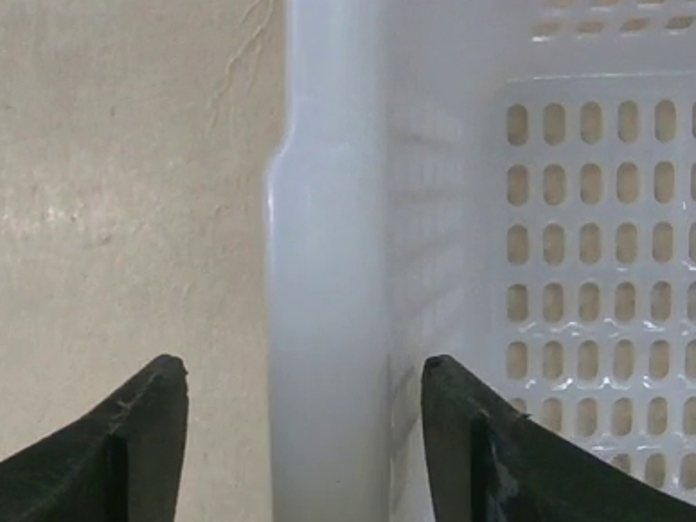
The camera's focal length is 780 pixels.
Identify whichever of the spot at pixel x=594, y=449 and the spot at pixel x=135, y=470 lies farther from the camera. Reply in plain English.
The spot at pixel x=594, y=449, I'd say.
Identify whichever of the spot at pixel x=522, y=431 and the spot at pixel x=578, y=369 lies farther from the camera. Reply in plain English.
The spot at pixel x=578, y=369, I'd say.
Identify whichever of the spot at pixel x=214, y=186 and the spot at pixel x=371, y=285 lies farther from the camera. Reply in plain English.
The spot at pixel x=214, y=186, I'd say.
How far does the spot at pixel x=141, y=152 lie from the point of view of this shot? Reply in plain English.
Roughly 219 mm from the viewpoint.
